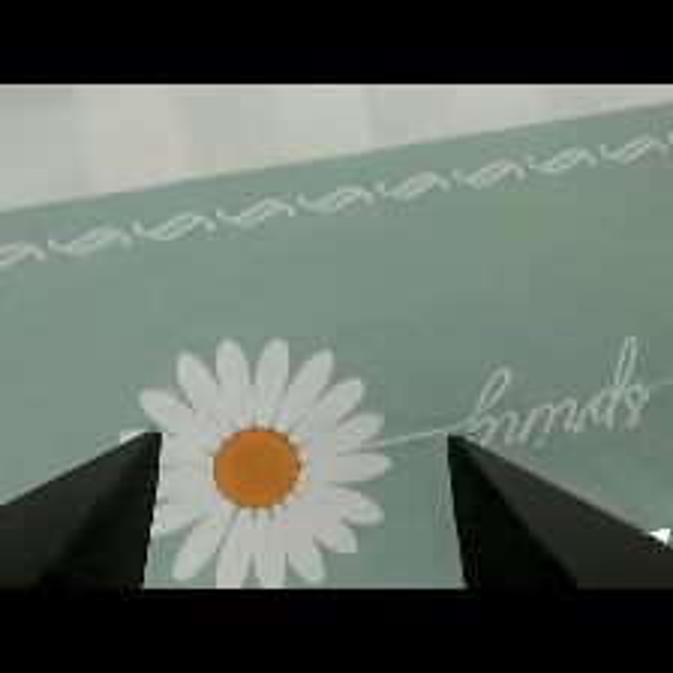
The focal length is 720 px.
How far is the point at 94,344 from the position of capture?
303mm

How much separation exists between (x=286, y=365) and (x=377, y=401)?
0.146 feet

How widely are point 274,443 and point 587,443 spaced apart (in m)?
0.151

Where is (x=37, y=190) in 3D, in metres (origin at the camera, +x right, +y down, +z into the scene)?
(-0.112, -0.064, 0.292)

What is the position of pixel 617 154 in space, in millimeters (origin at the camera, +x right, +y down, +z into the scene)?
(139, -88, 329)

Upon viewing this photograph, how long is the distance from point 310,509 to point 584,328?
0.152m

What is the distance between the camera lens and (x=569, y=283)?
334 mm

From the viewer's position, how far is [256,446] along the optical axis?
31.8cm

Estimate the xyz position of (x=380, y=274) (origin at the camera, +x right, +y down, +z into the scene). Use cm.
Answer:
(3.0, -3.2, 31.9)

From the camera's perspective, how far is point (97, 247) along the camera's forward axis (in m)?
0.299

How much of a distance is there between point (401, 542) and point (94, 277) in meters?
0.182

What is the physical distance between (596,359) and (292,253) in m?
0.152

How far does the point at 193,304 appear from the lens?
1.010 ft

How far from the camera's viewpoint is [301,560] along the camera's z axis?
0.330 metres

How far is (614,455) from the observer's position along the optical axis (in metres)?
0.349

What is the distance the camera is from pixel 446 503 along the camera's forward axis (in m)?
0.338

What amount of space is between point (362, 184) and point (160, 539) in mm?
179

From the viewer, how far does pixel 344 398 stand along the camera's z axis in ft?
1.061
